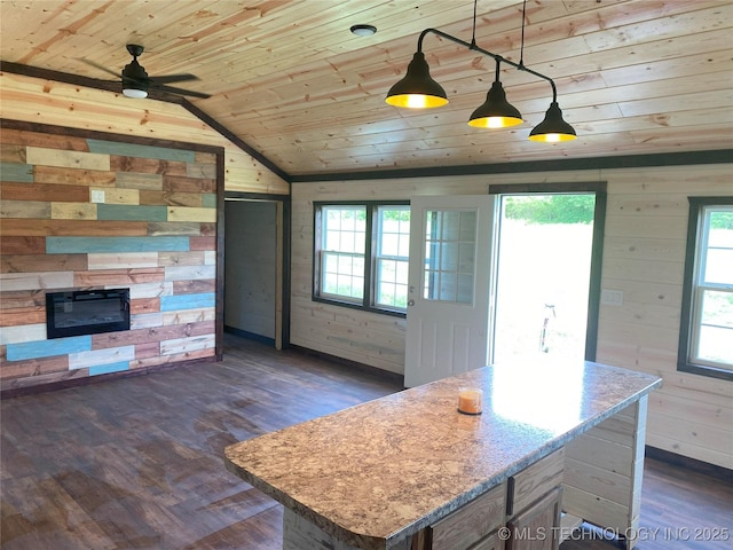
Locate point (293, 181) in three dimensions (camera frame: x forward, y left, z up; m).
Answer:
(6.91, 0.96, 1.24)

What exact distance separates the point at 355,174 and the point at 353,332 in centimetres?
189

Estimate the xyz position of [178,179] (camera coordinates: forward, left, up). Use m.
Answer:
(5.83, 2.11, 1.07)

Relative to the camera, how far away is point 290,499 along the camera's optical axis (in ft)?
4.83

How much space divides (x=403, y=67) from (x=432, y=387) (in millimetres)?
2447

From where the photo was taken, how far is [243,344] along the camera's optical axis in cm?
741

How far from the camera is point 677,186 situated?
150 inches

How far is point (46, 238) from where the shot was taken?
497cm

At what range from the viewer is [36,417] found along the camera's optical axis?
4.45m

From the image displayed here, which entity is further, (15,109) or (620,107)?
(15,109)

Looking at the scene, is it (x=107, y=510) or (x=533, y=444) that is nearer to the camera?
(x=533, y=444)

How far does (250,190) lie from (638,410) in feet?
16.8

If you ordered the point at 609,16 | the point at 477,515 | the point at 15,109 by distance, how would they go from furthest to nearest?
the point at 15,109 → the point at 609,16 → the point at 477,515

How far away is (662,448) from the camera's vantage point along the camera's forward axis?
3.99 m

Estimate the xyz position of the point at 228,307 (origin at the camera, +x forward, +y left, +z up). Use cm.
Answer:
(822, 218, -51)

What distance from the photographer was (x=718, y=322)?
3756 millimetres

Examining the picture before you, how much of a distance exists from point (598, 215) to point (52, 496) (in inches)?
171

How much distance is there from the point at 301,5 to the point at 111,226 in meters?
3.42

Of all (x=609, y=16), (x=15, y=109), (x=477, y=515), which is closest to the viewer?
(x=477, y=515)

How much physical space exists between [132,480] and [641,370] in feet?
12.4

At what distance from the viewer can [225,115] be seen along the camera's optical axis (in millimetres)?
5812

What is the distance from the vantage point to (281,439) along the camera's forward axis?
6.17ft
